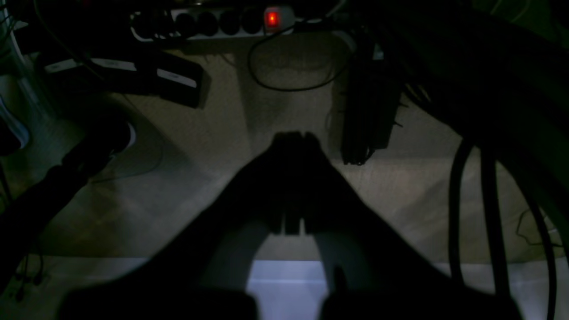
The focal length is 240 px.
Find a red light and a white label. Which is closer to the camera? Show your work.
Red light: at (271, 16), depth ≈ 43.3 cm
White label: at (166, 74), depth ≈ 58.1 cm
Comparison: 43.3 < 58.1
Answer: red light
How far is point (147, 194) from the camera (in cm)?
92.2
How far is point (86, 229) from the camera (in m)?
1.11
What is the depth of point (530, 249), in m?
1.03
